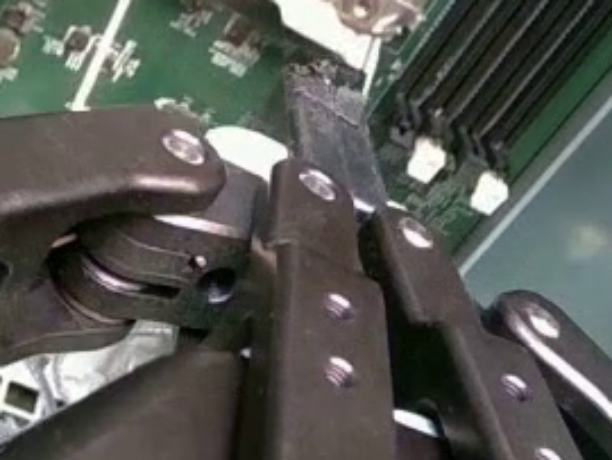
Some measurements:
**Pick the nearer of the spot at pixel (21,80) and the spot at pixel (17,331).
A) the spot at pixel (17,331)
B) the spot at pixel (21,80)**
A)

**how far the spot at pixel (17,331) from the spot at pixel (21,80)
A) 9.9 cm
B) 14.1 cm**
B)

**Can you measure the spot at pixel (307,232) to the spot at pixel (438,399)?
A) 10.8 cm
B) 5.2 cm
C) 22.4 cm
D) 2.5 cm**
D)

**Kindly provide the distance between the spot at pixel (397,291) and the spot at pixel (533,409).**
2.4 cm

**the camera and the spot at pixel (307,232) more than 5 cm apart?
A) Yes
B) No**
A)

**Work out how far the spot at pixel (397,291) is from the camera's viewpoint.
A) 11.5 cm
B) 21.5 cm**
A)

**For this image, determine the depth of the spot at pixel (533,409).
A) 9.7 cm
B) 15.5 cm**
A)

